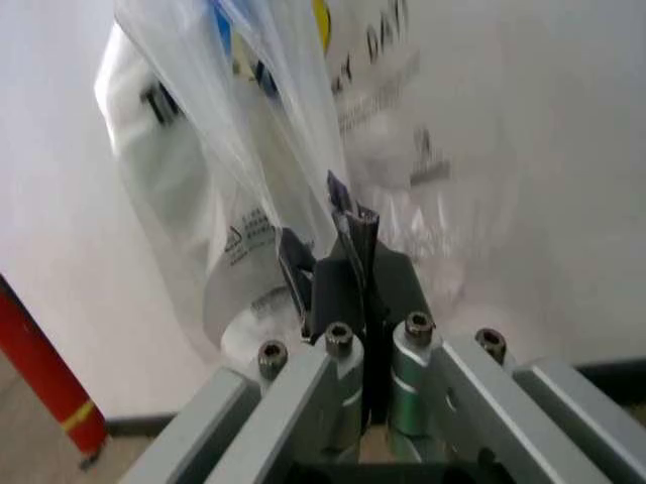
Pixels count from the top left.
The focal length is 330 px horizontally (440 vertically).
Do you think the point at (137, 95) or the point at (228, 289) is closer to the camera?
A: the point at (137, 95)
B: the point at (228, 289)
Answer: A: the point at (137, 95)
Estimate the distance between the camera and the point at (81, 291).
A: 130 cm
B: 66 cm
C: 256 cm
Answer: B: 66 cm
Which lies at the greater depth: the point at (69, 410) or the point at (395, 21)?
A: the point at (69, 410)
B: the point at (395, 21)
Answer: A: the point at (69, 410)
How far do you reckon the point at (137, 95) is from the point at (395, 21)?
A: 106 cm
B: 54 cm
C: 27 cm
D: 14 cm
Answer: C: 27 cm
Checking: how far is the point at (555, 255) from my camera right now?
A: 71 cm
B: 35 cm
Answer: B: 35 cm
depth from camera for the point at (213, 192)
A: 38 cm
B: 18 cm
C: 8 cm
Answer: A: 38 cm
What's the length of the vector from the point at (213, 192) to the point at (81, 291)?
A: 47 cm
B: 30 cm
Answer: A: 47 cm
